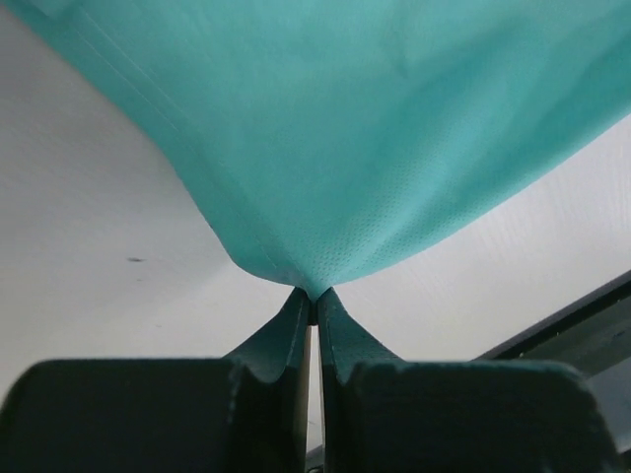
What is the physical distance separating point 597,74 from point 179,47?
183 millimetres

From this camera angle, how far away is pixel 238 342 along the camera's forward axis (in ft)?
0.799

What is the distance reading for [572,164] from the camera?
0.218 metres

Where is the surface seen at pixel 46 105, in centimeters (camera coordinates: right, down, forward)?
(-9.3, -5.0, 13.6)

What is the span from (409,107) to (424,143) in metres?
0.016

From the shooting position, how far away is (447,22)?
14.8 cm

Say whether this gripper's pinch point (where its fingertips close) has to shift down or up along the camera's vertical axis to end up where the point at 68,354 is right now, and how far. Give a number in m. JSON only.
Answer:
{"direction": "down", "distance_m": 0.042}

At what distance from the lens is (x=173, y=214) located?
0.579 ft

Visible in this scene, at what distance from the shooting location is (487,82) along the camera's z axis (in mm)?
166

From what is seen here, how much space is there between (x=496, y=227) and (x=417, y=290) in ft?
0.209

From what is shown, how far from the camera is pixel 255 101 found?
150 mm

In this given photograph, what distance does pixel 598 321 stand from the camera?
354mm

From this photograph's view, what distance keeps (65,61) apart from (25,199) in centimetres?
6.0

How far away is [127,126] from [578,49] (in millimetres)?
195

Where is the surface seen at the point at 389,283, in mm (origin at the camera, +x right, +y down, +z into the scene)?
(50, 23, 245)

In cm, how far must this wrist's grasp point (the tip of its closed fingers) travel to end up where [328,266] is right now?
1.4

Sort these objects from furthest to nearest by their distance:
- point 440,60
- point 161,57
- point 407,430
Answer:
point 440,60
point 161,57
point 407,430

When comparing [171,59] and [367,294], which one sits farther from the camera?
[367,294]

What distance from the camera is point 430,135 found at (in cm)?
16.7

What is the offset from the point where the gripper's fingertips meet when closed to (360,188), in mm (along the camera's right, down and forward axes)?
(23, -42, 16)

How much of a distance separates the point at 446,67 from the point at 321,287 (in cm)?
10.5

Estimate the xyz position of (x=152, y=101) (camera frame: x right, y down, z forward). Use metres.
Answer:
(-0.059, -0.054, 0.143)

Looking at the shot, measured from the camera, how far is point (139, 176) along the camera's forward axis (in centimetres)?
16.1

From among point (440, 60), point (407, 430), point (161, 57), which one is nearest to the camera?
point (407, 430)

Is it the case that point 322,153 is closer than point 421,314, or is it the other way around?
point 322,153

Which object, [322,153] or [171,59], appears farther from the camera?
[322,153]

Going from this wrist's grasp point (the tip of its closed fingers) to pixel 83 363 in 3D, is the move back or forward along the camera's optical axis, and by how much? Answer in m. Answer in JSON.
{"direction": "back", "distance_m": 0.115}
